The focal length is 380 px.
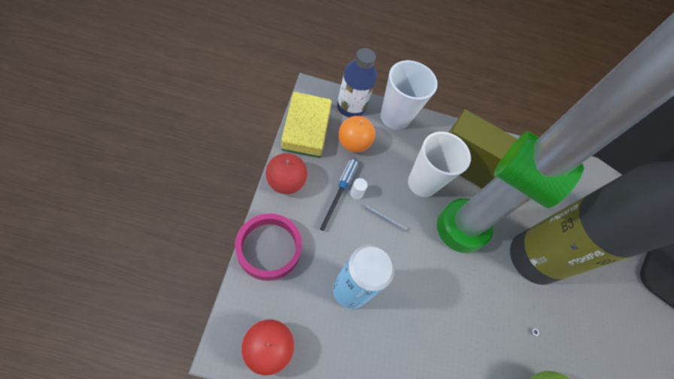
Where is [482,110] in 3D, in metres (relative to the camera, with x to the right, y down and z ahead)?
(0.657, -0.358, 1.707)

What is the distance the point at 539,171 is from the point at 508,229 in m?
0.24

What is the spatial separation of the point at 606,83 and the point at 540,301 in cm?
37.5

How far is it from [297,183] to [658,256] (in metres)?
0.62

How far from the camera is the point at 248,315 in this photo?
0.51 meters

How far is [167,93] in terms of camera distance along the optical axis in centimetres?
148.7

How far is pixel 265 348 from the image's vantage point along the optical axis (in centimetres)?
43.8

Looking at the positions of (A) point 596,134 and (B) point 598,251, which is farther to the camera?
(B) point 598,251

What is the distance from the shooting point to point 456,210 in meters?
0.59

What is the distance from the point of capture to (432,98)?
169.3cm

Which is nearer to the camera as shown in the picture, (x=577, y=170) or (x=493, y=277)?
(x=577, y=170)

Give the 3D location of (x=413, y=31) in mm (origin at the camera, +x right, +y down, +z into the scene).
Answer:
(377, -777, 1864)

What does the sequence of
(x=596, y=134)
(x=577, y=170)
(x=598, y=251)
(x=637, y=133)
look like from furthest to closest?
(x=637, y=133) > (x=598, y=251) > (x=577, y=170) > (x=596, y=134)

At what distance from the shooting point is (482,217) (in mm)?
518

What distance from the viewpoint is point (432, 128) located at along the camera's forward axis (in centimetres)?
69.5

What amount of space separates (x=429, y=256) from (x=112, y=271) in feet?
3.40

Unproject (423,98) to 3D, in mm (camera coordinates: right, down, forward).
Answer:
(136, -142, 592)

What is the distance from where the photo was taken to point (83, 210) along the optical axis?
1.24 metres

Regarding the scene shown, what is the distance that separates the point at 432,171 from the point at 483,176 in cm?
13.4

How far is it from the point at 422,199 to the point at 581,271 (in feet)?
0.79

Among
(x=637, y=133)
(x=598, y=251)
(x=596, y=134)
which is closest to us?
(x=596, y=134)

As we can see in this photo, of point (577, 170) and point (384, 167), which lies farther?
point (384, 167)

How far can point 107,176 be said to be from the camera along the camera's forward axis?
51.28 inches
